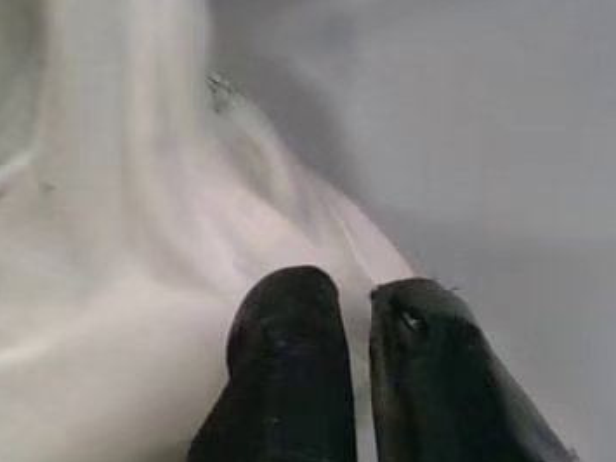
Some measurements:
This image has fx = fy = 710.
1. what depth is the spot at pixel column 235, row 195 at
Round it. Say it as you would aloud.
thirteen centimetres
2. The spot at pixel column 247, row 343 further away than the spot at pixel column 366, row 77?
no
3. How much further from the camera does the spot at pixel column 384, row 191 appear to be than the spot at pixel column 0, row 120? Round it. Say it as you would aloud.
three centimetres
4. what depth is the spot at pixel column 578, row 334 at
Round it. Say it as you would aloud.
sixteen centimetres
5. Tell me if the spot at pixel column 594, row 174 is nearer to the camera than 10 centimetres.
no
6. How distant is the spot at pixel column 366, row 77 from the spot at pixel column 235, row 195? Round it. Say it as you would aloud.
nine centimetres
